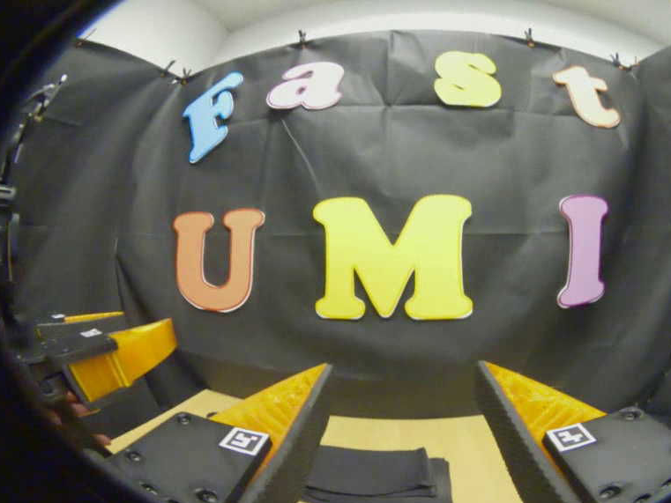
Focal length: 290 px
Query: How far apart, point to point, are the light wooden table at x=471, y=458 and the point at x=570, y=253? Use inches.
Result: It comes to 24.0 inches.
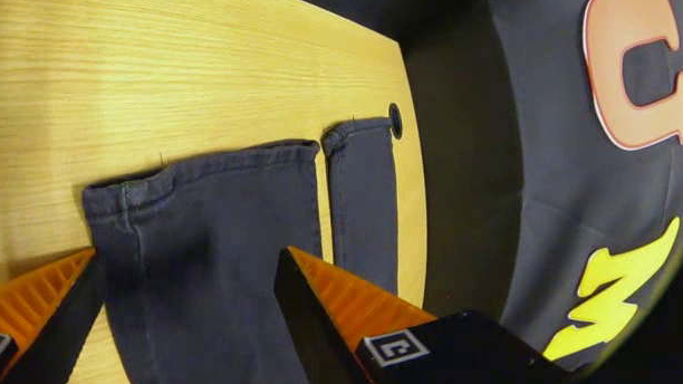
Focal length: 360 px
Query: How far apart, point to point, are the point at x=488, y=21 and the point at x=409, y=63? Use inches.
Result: It comes to 7.1 inches.
